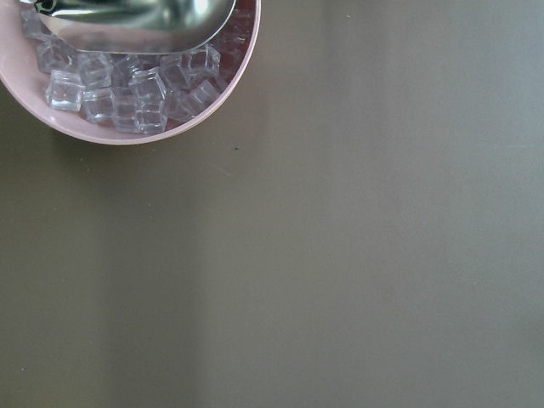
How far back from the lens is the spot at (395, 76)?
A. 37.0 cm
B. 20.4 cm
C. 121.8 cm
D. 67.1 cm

A

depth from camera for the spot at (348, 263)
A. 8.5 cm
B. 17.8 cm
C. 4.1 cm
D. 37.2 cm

D

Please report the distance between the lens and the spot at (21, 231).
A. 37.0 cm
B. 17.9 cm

A

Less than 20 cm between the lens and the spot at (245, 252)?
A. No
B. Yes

A

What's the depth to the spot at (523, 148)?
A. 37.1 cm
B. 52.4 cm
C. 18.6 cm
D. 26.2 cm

A

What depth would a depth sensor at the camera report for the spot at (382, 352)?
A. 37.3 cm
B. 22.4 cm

A

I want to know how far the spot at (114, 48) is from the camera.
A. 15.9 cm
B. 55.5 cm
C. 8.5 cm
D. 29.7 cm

D

